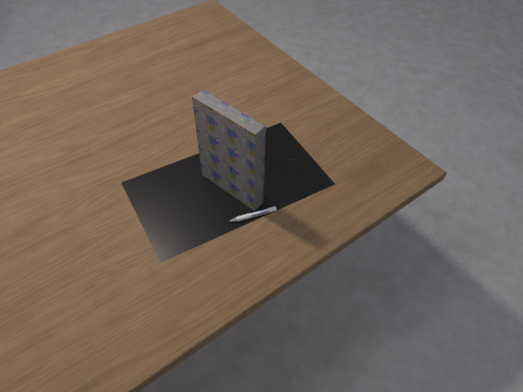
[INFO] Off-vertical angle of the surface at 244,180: 0°
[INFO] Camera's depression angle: 51°
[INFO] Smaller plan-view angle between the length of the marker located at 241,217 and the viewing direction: 69°
